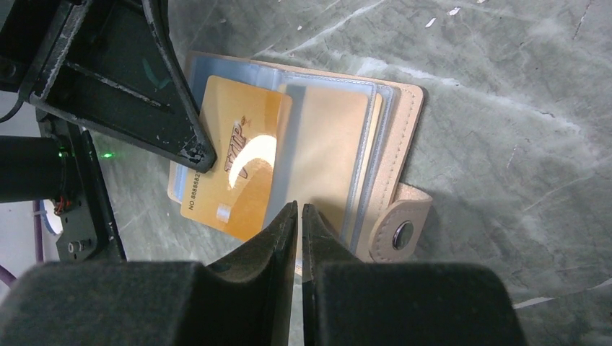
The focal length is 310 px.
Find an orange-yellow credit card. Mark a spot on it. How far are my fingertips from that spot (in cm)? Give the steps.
Where the fingertips would meet: at (299, 211), depth ≈ 14.9 cm
Orange-yellow credit card: at (226, 194), depth ≈ 17.9 cm
Ahead = object depth − fingertip depth = 17.9 − 14.9 = 3.0 cm
Right of the fingertips ≈ -4.3 cm
Down from the fingertips ≈ -0.5 cm
Straight-line distance = √(ahead² + right² + down²) = √(3.0² + (-4.3)² + (-0.5)²) = 5.3 cm
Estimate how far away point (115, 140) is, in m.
0.28
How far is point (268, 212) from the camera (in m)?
0.17
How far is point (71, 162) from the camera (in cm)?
30.0
